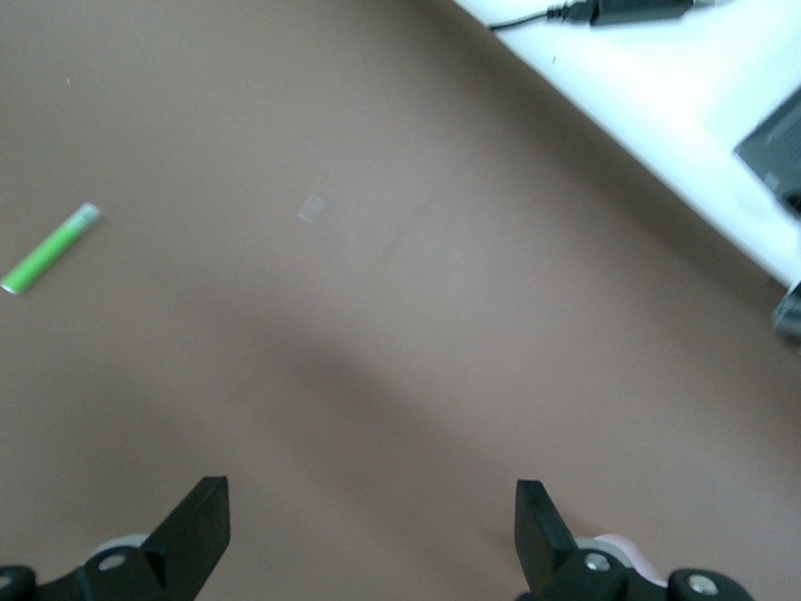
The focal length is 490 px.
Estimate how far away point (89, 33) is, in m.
0.533
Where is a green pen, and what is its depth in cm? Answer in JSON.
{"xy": [20, 278], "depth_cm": 53.5}
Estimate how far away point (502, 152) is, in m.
0.549
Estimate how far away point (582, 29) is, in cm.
55.2
